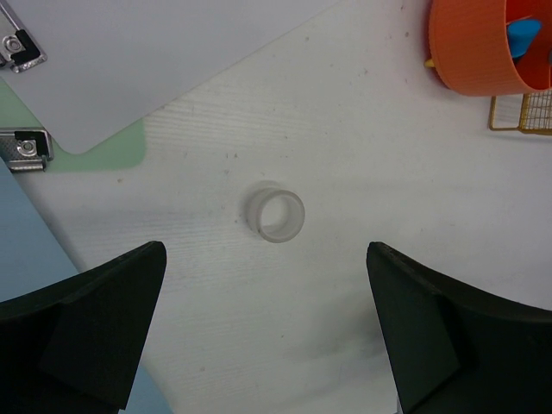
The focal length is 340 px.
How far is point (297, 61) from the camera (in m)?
0.305
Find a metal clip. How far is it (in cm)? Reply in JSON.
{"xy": [26, 147], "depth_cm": 21.8}
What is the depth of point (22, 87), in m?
0.214
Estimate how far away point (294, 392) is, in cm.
37.7
